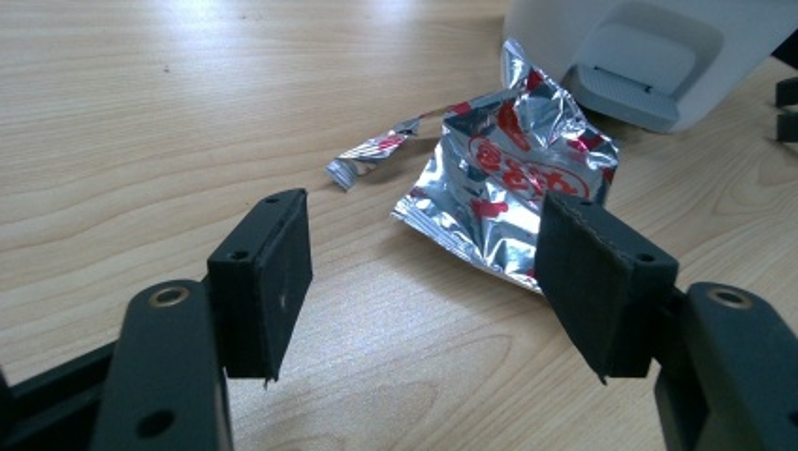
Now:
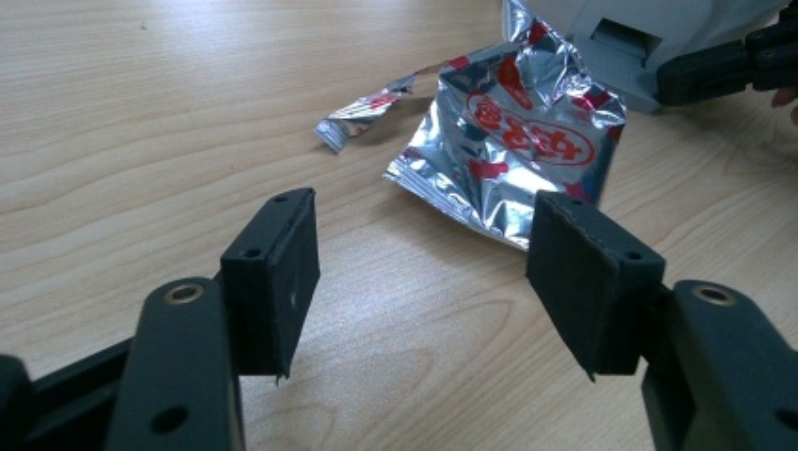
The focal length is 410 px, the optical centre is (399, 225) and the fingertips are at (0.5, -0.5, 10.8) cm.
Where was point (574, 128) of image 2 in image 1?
[570, 169]
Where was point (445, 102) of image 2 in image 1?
[448, 145]
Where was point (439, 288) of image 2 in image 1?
[442, 322]
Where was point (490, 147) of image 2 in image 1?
[490, 187]
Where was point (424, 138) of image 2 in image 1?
[429, 178]
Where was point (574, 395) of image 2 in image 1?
[574, 429]
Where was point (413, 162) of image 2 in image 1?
[418, 201]
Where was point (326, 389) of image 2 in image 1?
[335, 420]
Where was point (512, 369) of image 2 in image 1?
[513, 402]
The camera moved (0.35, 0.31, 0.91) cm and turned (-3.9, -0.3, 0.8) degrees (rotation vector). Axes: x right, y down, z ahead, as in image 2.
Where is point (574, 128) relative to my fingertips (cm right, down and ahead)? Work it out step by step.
Match in image 1: (570, 169)
Lens distortion: small
Corrected for the turn = (570, 169) rotated by (3.9, 0.3, -0.8) degrees = (574, 138)
Shift in y = 138 - 128 = 10 px
Pixels from centre = 138 - 225 = -87 px
Depth = (focal length · move down - pixels from centre · move ahead) / shift = (410 · 0.31 - (-87) · 0.91) / 10 = (127.1 - (-79.17)) / 10 = 206.27 / 10 = 20.6 cm
Right of the camera = (x - centre x) · depth / focal length = (574 - 399) · 20.6 / 410 = 8.8 cm
Down from the camera = (y - centre y) · depth / focal length = (128 - 225) · 20.6 / 410 = -4.9 cm
From the fingertips = (right, down, depth) - fingertips = (8.8, -4.9, 20.6) - (0.5, -0.5, 10.8) = (8.3, -4.4, 9.8) cm
Is that point where the fingertips would close? no
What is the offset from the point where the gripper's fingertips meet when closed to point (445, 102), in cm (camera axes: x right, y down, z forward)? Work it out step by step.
Match in image 1: (448, 145)
Lens distortion: small
Corrected for the turn = (448, 145) rotated by (3.9, 0.3, -0.8) degrees = (450, 115)
Shift in y = 115 - 102 = 13 px
Pixels from centre = 115 - 225 = -110 px
Depth = (focal length · move down - pixels from centre · move ahead) / shift = (410 · 0.31 - (-110) · 0.91) / 13 = (127.1 - (-100.1)) / 13 = 227.2 / 13 = 17.5 cm
Right of the camera = (x - centre x) · depth / focal length = (445 - 399) · 17.5 / 410 = 2.0 cm
Down from the camera = (y - centre y) · depth / focal length = (102 - 225) · 17.5 / 410 = -5.2 cm
From the fingertips = (right, down, depth) - fingertips = (2.0, -5.2, 17.5) - (0.5, -0.5, 10.8) = (1.5, -4.7, 6.7) cm
Is that point where the fingertips would close? no
